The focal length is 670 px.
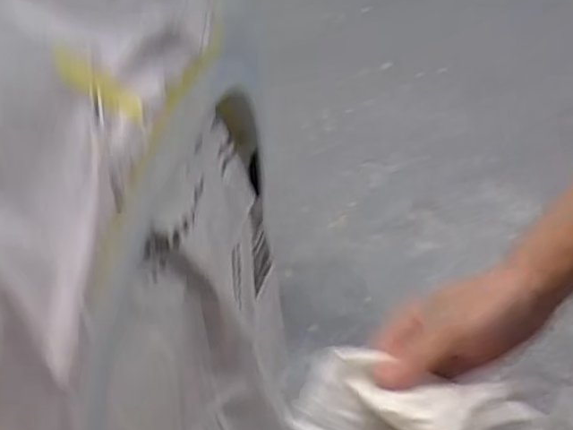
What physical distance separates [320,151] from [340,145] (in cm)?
10.0

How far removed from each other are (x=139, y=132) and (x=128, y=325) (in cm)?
18.2

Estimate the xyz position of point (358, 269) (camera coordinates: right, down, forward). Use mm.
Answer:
(163, 123, 1508)

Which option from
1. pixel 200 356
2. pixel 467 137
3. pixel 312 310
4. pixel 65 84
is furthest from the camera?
pixel 467 137

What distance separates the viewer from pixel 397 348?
42.3 cm

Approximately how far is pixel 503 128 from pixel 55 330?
1.757 metres

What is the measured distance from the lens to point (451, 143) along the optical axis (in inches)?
73.22

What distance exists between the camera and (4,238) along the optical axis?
1.063ft

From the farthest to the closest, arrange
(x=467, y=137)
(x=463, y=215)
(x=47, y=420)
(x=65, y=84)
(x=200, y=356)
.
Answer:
(x=467, y=137) → (x=463, y=215) → (x=200, y=356) → (x=65, y=84) → (x=47, y=420)

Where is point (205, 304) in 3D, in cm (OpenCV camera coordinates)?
(-8.2, 9.0, 67.3)

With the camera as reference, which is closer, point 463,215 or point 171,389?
point 171,389

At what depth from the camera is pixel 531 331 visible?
1.419 feet

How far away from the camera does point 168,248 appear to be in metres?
0.596

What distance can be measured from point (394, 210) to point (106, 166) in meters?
1.301

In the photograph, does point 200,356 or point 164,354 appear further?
point 200,356

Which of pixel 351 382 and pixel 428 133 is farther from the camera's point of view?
pixel 428 133

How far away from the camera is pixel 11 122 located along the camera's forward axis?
356mm

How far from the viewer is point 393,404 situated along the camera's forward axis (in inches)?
15.67

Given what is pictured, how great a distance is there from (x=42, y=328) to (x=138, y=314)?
0.239 metres

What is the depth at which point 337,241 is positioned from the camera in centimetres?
156.5

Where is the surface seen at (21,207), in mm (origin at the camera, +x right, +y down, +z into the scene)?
(-133, -4, 340)

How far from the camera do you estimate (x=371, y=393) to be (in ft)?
1.340

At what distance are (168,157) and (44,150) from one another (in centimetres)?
20.0
